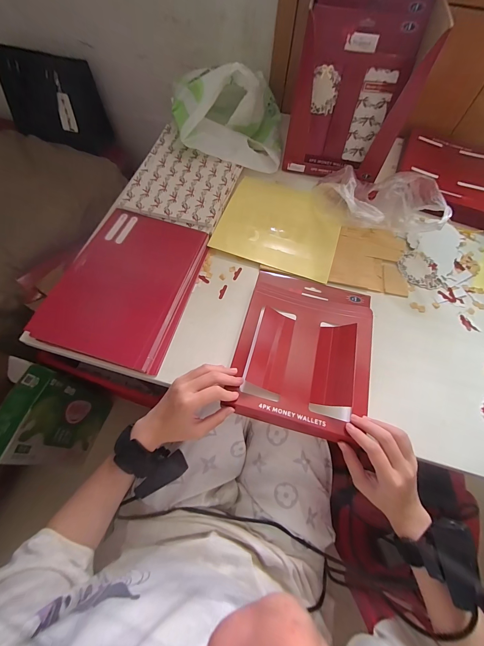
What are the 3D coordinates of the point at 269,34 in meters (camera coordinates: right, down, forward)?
(0.061, -0.636, 0.600)

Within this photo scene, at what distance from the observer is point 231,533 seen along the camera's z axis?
15.58 inches

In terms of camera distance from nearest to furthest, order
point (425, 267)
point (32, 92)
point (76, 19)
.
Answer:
point (425, 267)
point (76, 19)
point (32, 92)

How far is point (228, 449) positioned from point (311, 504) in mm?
144

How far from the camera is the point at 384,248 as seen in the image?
50.9cm

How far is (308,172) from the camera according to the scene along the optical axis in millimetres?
590

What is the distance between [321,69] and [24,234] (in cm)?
72.3

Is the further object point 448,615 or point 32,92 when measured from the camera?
point 32,92

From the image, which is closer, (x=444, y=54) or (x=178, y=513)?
(x=178, y=513)

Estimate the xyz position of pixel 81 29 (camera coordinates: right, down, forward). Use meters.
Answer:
(-0.391, -0.714, 0.664)

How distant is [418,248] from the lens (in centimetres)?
50.9

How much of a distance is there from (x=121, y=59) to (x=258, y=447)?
97.8 cm

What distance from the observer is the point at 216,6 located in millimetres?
592

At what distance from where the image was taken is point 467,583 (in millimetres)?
270

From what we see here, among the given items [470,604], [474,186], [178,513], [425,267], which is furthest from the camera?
[474,186]

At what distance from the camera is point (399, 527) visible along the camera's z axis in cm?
32.9

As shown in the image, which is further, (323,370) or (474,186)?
(474,186)

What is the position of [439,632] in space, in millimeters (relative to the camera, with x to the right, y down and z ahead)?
(212, 333, 293)

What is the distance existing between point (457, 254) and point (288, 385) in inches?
16.32

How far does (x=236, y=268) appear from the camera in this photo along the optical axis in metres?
0.482

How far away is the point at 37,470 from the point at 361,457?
827mm

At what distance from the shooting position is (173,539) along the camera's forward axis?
0.395 metres

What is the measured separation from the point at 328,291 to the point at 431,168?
0.410m
